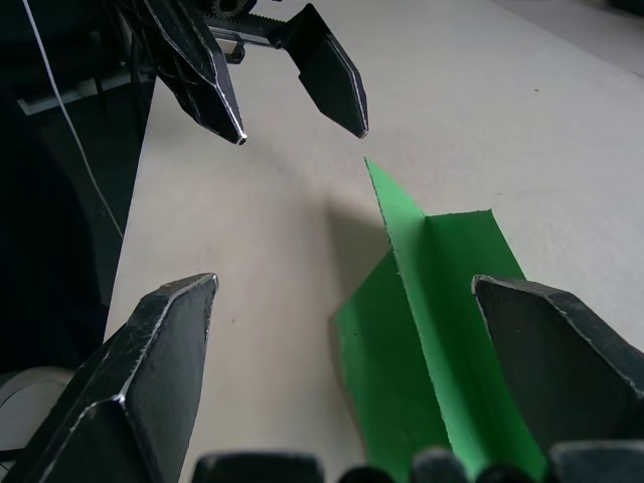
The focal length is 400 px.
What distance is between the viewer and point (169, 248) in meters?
0.196

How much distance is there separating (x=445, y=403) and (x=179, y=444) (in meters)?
0.088

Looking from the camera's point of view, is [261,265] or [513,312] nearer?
[513,312]

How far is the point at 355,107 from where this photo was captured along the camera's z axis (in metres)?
0.180

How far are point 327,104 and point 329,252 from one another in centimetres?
7.2

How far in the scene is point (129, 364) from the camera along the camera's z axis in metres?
0.061

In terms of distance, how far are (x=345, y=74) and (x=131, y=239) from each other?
133mm

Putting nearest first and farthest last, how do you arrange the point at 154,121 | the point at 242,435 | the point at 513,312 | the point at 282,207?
the point at 513,312, the point at 242,435, the point at 282,207, the point at 154,121

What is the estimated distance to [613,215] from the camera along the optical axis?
20.4cm

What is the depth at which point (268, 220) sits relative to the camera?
0.683 ft

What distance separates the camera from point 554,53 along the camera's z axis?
36.1 centimetres

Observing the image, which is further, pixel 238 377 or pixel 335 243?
pixel 335 243

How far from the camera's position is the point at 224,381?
0.147 meters

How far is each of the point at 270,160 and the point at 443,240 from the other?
4.76 inches

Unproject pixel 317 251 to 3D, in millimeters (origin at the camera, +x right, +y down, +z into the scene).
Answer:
(-3, 6, 193)

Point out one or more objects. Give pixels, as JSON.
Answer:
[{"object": "paper", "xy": [444, 302]}]

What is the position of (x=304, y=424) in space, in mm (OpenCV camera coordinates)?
(-6, 65, 137)

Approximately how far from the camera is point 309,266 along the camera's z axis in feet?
0.612
